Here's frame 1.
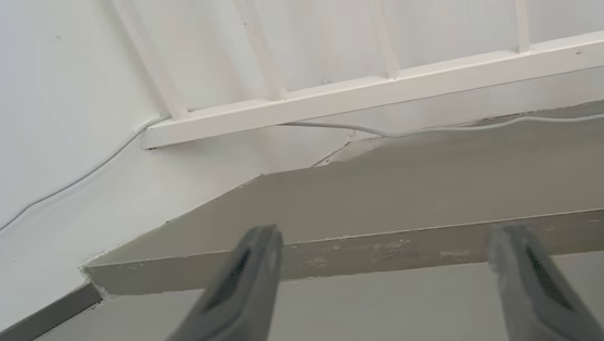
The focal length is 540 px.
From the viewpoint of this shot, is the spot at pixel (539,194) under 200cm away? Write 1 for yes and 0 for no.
1
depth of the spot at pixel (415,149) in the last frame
98cm
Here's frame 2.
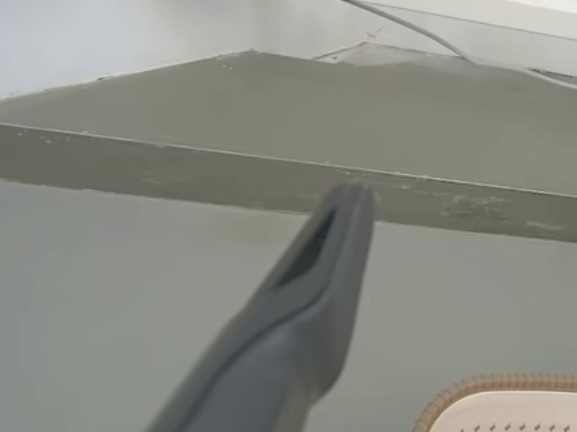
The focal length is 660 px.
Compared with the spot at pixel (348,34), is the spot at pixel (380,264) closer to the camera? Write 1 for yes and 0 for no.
1
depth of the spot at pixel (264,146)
78cm
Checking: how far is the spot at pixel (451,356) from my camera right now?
65cm
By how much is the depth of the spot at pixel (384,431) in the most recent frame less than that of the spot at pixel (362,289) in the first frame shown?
21cm
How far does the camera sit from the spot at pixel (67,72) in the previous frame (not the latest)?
90cm
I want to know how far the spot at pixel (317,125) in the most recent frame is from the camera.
82cm
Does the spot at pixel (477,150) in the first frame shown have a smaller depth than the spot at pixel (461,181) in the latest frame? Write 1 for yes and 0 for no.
0
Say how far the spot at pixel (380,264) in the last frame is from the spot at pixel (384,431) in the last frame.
20cm
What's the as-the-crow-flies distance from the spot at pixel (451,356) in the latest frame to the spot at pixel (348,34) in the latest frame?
57cm
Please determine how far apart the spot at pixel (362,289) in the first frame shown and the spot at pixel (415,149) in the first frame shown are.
31cm
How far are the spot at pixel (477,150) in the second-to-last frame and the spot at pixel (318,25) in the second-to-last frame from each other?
38cm
